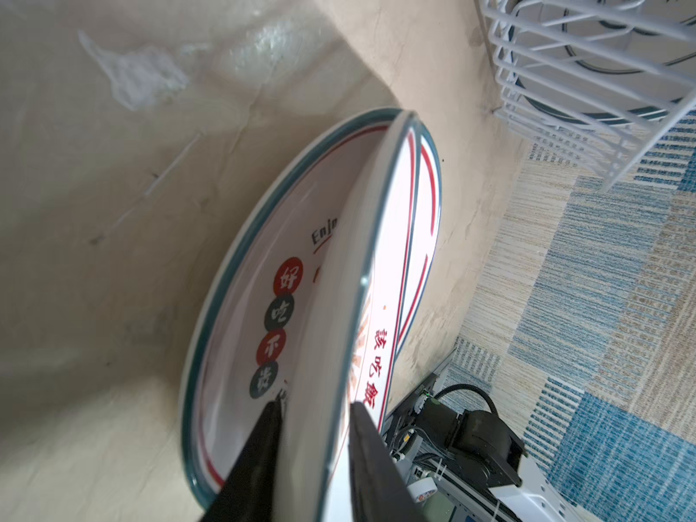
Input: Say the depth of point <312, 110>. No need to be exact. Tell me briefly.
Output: Depth: 4 inches.
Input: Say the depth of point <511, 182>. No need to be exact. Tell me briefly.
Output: Depth: 24 inches.
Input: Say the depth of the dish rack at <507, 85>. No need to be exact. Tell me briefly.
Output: Depth: 11 inches.
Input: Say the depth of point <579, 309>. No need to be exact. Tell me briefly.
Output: Depth: 27 inches.
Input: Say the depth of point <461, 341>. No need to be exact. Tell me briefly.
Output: Depth: 31 inches.
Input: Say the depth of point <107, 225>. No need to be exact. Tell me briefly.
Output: Depth: 3 inches.
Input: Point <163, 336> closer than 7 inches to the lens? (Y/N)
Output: Y.
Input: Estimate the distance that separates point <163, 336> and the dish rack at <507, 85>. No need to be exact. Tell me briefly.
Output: It's about 12 inches.
